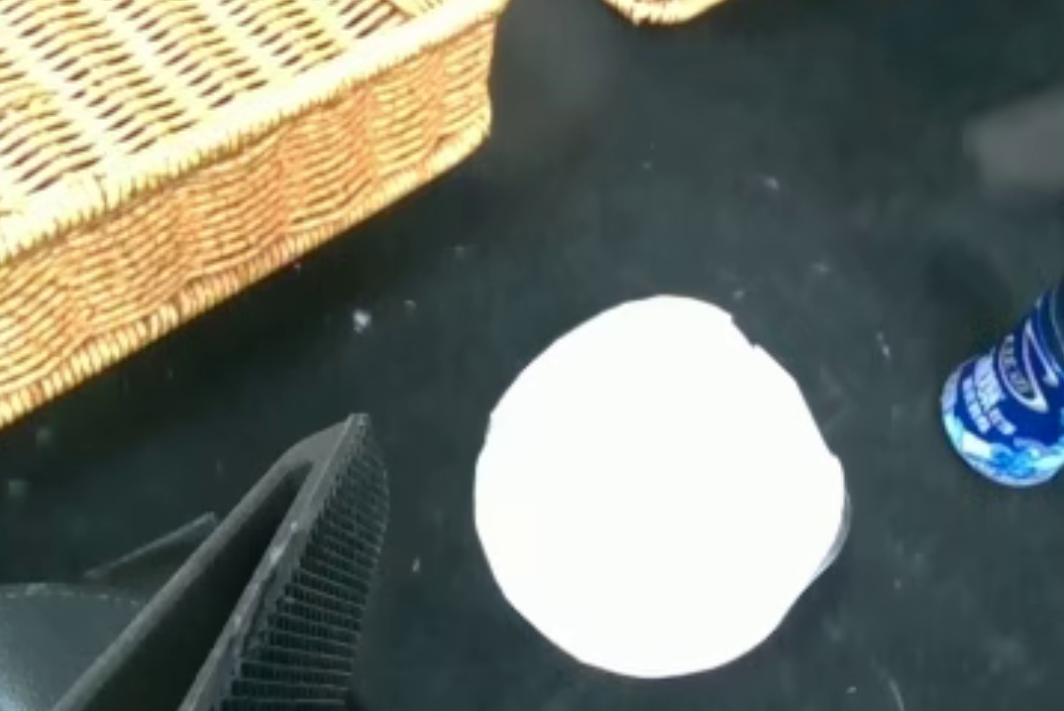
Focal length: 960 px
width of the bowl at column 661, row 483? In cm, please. About 10.2cm across.
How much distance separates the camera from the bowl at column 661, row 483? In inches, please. Around 10.6in.
